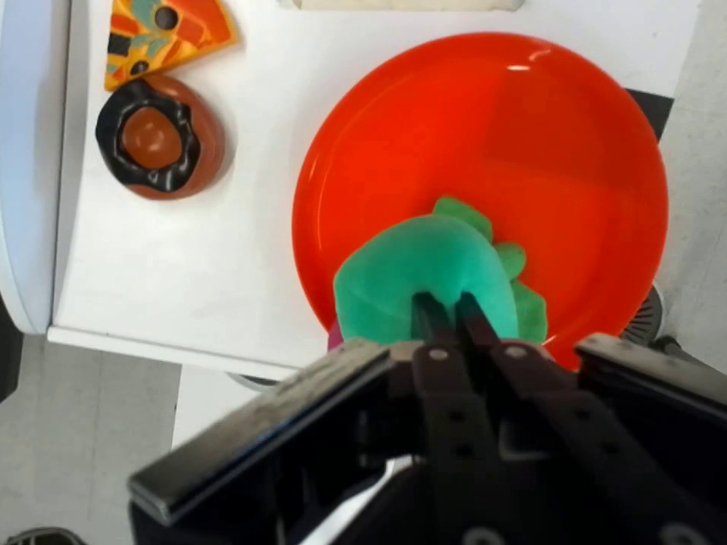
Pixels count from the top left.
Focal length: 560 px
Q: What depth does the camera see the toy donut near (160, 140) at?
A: Roughly 0.258 m
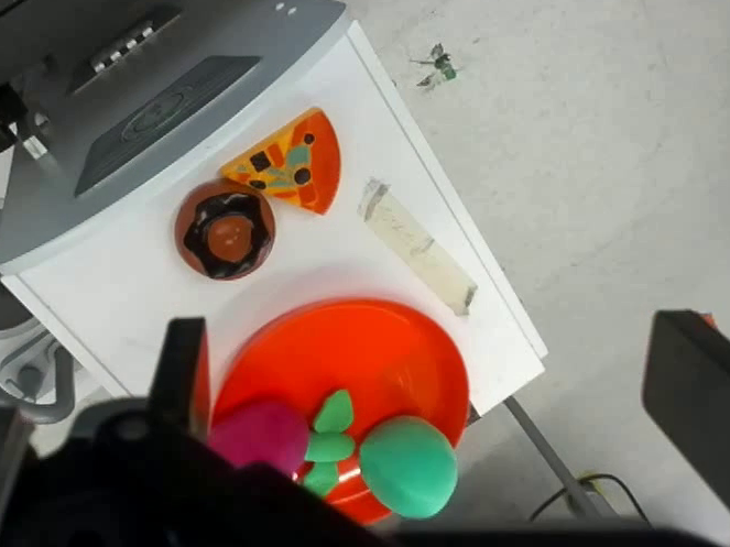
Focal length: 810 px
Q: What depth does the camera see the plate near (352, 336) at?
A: Roughly 0.542 m
